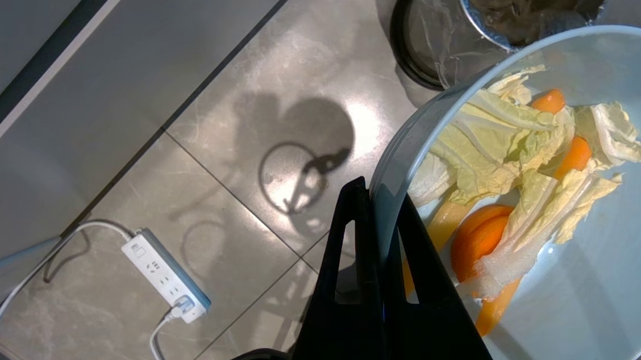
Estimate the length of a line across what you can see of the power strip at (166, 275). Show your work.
True span ≈ 21.0 cm
Opposite edges: (133, 238), (202, 315)
Span in pixels = √((202 − 133)² + (315 − 238)²) = 103 px
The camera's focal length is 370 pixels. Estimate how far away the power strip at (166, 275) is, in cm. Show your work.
Depth = focal length × true span / span in pixels = 370 × 21.0 / 103 = 75.4 cm
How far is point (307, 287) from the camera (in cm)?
81.2
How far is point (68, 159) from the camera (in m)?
0.45
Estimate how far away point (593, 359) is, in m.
0.16
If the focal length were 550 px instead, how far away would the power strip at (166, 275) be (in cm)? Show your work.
Depth = focal length × true span / span in pixels = 550 × 21.0 / 103 = 112.1 cm
